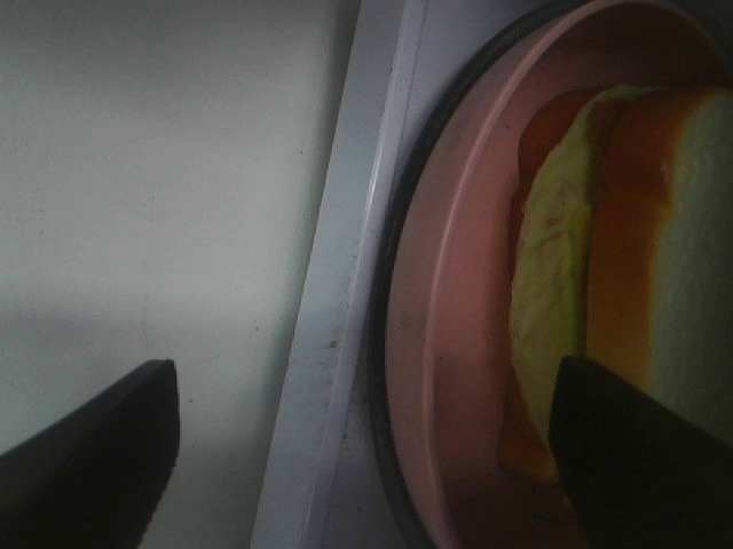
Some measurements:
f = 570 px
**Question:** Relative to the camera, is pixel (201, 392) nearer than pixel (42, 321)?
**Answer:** nope

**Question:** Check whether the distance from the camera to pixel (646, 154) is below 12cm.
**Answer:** nope

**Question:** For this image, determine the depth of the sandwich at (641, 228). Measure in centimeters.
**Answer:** 16.1cm

